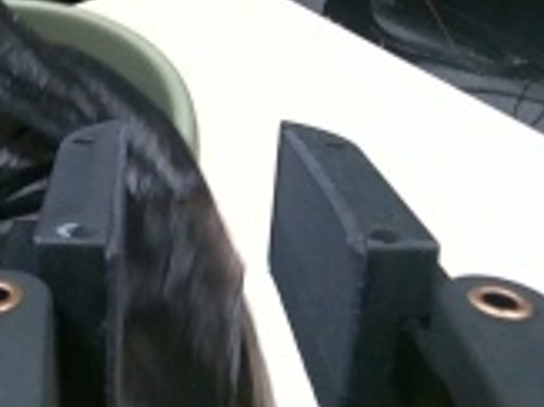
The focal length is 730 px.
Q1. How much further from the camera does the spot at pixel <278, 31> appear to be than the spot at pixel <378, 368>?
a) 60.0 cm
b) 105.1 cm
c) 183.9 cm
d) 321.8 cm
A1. a

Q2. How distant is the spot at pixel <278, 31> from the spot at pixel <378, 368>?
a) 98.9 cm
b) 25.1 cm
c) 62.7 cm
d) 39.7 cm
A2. c

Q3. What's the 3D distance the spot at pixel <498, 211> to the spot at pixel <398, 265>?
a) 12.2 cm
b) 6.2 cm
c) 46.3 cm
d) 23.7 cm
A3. c

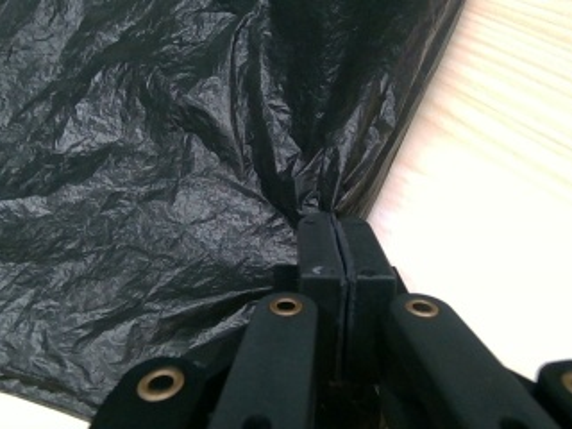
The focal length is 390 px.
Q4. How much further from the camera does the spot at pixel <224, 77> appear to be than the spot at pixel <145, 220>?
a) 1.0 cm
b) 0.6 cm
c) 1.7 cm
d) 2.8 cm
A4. d

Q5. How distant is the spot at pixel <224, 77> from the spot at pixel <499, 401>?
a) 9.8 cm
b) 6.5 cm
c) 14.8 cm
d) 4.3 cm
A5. c

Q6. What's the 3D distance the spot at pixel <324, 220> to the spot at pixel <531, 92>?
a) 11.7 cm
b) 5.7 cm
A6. a

